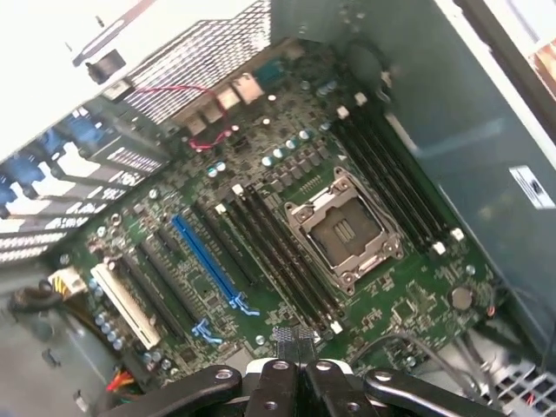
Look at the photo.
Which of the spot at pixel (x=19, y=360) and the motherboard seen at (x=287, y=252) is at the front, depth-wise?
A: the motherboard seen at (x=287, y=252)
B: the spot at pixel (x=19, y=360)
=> B
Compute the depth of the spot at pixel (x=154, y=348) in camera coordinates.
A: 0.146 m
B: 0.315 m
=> B
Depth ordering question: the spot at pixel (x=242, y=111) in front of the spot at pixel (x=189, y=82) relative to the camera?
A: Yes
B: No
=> B
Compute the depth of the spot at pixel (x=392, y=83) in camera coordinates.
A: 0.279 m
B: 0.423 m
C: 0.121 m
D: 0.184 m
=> A
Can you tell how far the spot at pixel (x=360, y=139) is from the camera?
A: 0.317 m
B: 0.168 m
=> A
